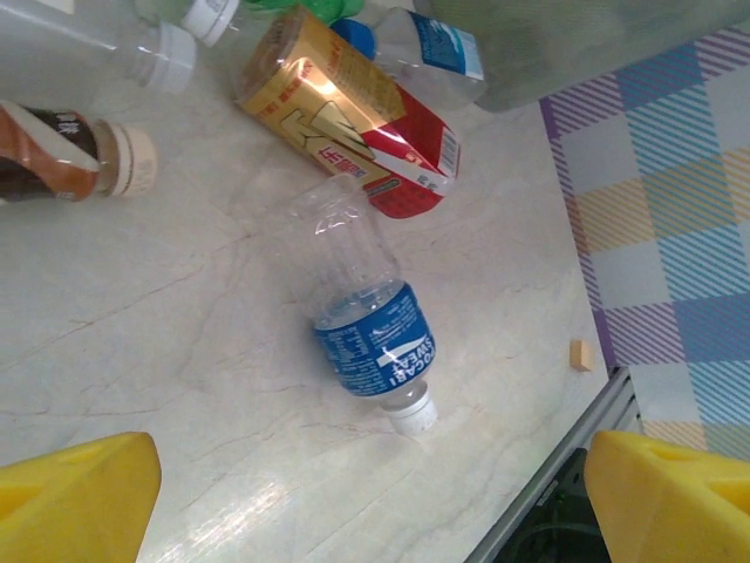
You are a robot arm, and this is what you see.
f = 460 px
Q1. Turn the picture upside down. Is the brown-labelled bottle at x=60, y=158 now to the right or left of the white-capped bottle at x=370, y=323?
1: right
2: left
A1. 1

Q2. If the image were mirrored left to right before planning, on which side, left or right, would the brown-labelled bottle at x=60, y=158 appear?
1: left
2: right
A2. 2

